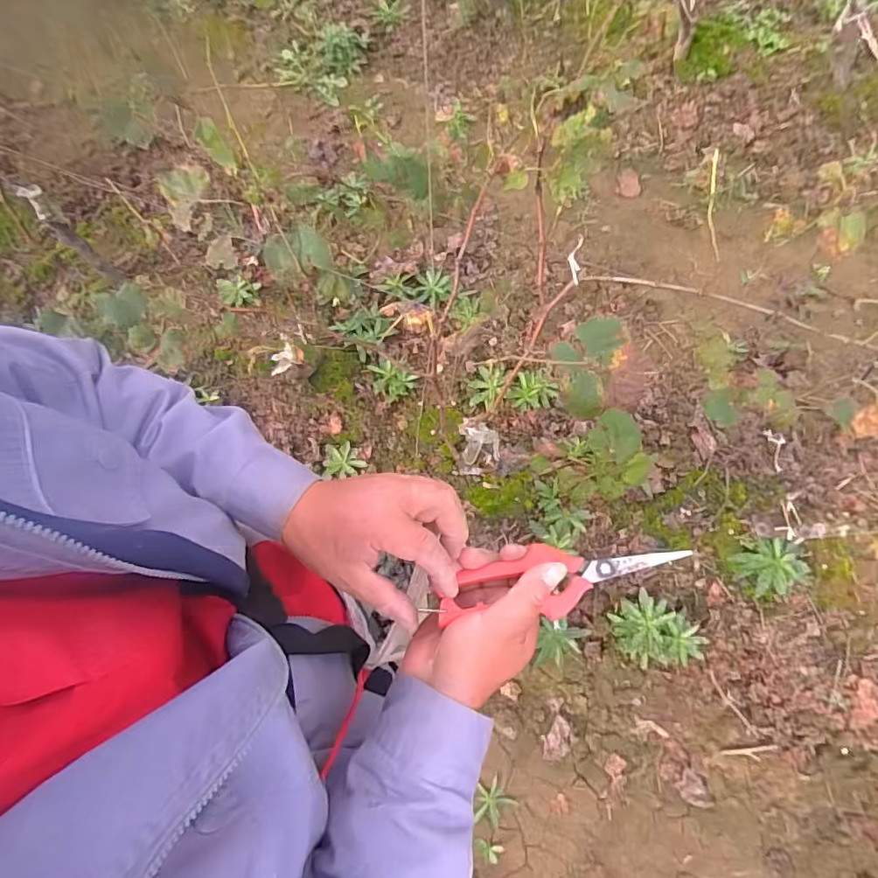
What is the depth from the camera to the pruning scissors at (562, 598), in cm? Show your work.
Opposite edges: (461, 570), (690, 556)
Real span across the line of sight ≈ 17.1 cm
Span in pixels = √((690 − 461)² + (570 − 556)²) = 229 px
Focal length ≈ 500 px
Depth = focal length × real span ÷ span in pixels = 500 × 17.1 ÷ 229 = 37.3 cm
